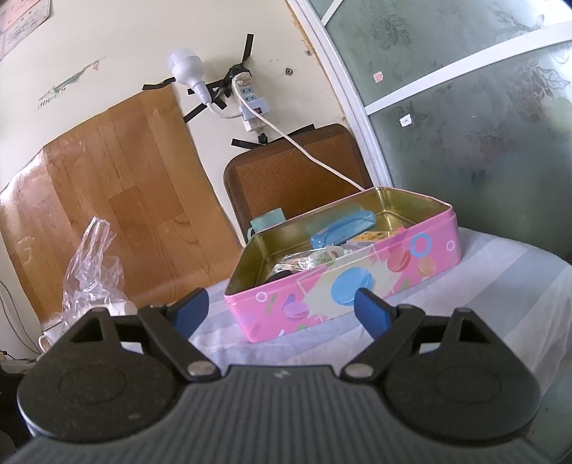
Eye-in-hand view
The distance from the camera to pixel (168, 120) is 59.2 cm.
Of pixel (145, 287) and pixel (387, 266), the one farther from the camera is pixel (145, 287).
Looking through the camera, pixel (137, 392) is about 4.4 cm away.
